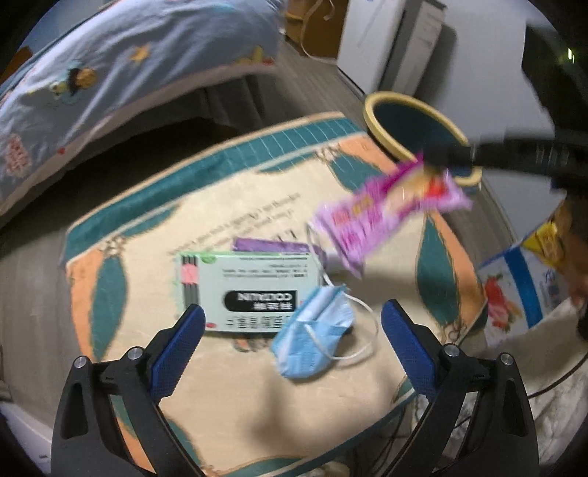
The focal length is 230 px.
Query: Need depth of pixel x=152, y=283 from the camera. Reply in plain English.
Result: It's roughly 209 mm from the lens.
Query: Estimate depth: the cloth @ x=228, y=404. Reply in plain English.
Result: Roughly 166 mm.
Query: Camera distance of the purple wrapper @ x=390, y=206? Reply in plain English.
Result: The purple wrapper @ x=390, y=206 sits about 150 mm away.
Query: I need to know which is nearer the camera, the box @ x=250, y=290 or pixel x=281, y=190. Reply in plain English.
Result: Looks like the box @ x=250, y=290.
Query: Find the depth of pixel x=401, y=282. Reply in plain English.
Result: Approximately 233 mm.
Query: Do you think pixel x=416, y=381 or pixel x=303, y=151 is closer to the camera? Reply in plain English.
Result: Closer: pixel x=416, y=381
